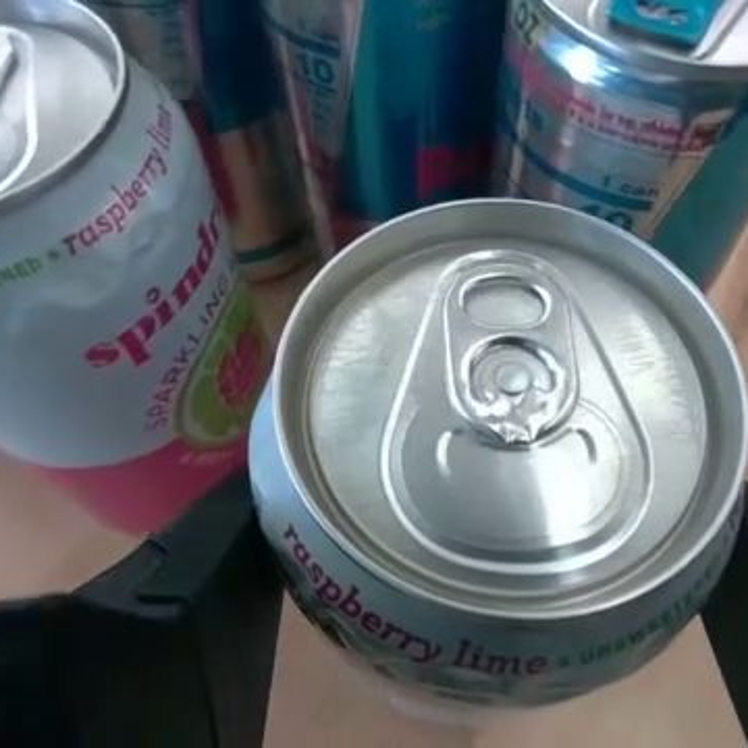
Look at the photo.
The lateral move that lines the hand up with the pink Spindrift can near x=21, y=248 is 68 mm to the left.
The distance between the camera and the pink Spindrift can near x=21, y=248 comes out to 92 mm.
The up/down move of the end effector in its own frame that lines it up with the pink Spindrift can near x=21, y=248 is 41 mm up.
